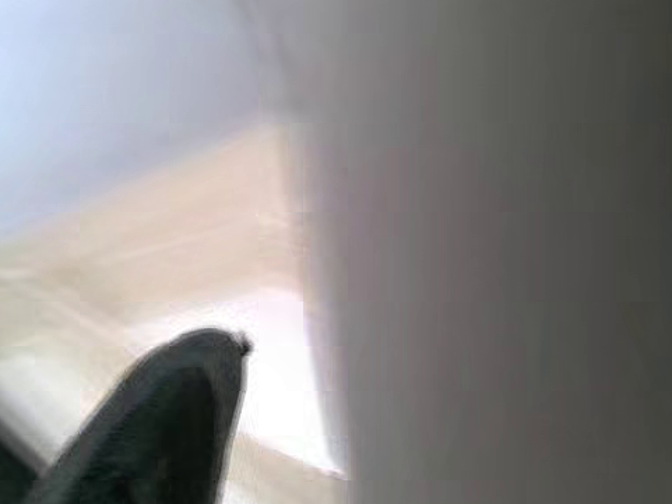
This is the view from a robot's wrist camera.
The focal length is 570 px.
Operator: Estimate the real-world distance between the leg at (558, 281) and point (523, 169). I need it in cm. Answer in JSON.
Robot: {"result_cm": 1.8}
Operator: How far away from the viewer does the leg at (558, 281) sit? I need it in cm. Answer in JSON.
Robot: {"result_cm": 7.6}
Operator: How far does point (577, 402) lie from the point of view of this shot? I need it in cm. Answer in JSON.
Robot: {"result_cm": 7.7}
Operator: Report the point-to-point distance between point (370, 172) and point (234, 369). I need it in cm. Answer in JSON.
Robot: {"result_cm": 4.3}
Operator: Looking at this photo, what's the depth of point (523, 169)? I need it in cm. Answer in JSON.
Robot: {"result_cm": 6.8}
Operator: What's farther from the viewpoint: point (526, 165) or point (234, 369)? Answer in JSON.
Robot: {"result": "point (234, 369)"}
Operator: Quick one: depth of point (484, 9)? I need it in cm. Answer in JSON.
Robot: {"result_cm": 6.0}
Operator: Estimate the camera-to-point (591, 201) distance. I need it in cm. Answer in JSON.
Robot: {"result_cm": 6.9}
